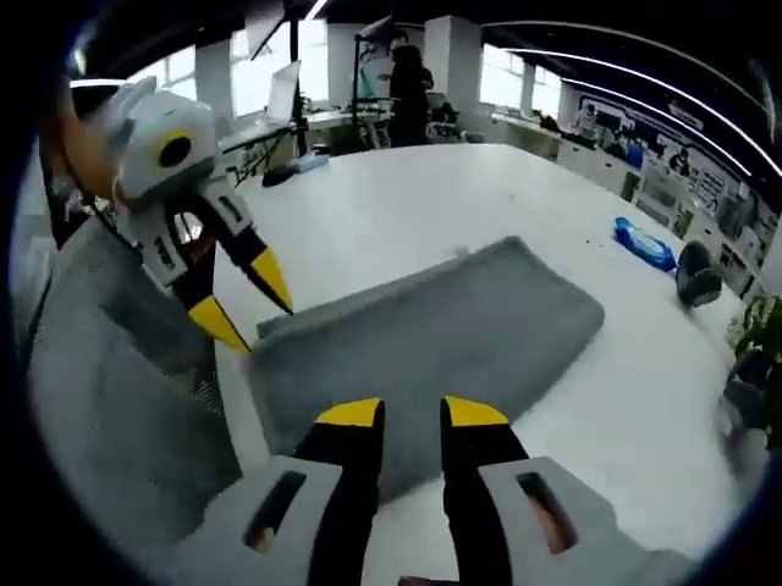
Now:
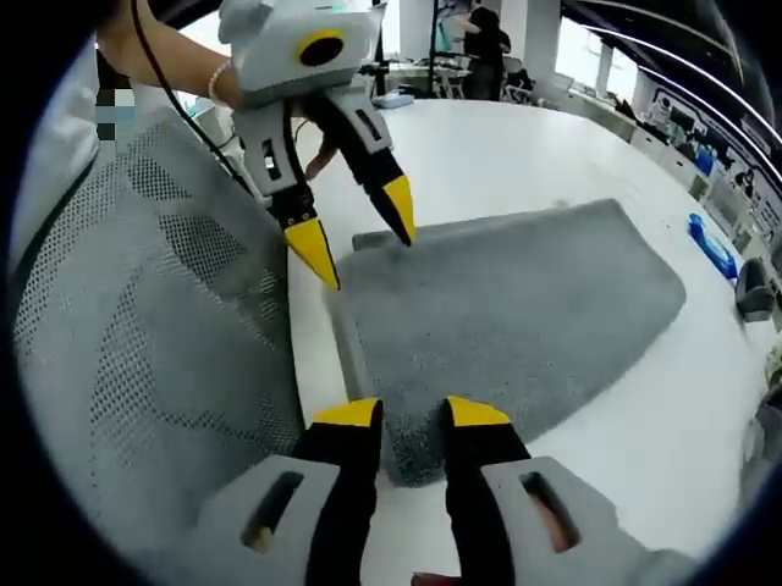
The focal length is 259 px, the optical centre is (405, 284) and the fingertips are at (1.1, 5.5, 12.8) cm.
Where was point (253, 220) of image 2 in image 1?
[172, 308]
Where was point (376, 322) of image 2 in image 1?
[287, 398]
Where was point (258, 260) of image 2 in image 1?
[189, 346]
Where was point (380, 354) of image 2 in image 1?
[285, 423]
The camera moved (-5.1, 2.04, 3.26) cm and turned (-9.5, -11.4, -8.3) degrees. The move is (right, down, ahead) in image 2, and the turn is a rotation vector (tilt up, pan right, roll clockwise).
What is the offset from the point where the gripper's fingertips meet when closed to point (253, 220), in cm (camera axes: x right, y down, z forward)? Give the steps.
Same point in image 1: (172, 308)
Lens distortion: too large to triangulate
Estimated depth ≈ 21.1 cm
Right of the camera ≈ -14.5 cm
Down from the camera ≈ -6.1 cm
Offset = (right, down, depth) − fingertips = (-14.5, -6.1, 21.1) − (1.1, 5.5, 12.8) = (-15.6, -11.6, 8.3) cm
Between the fingers? no
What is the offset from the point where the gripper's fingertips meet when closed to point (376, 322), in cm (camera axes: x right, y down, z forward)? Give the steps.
Same point in image 1: (287, 398)
Lens distortion: too large to triangulate
Estimated depth ≈ 16.8 cm
Right of the camera = (x − centre x) × depth / focal length = (376 − 405) × 16.8 / 259 = -1.9 cm
Down from the camera = (y − centre y) × depth / focal length = (322 − 284) × 16.8 / 259 = 2.5 cm
Offset = (right, down, depth) − fingertips = (-1.9, 2.5, 16.8) − (1.1, 5.5, 12.8) = (-3.0, -3.0, 4.0) cm
Between the fingers? no
